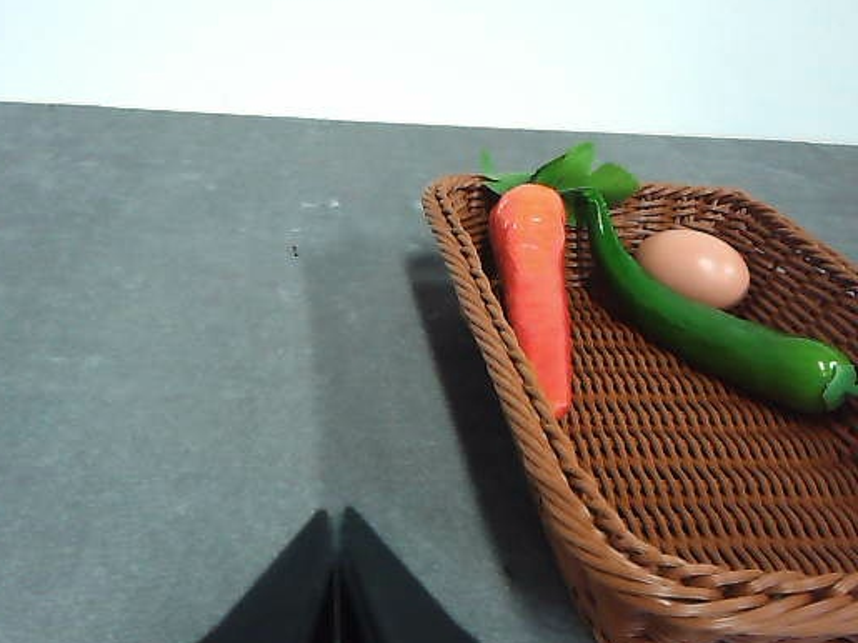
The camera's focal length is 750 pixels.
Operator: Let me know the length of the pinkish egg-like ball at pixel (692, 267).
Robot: 59 millimeters
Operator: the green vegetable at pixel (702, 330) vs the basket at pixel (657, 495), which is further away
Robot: The green vegetable
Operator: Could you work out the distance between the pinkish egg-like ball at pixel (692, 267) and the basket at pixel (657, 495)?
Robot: 152 millimeters
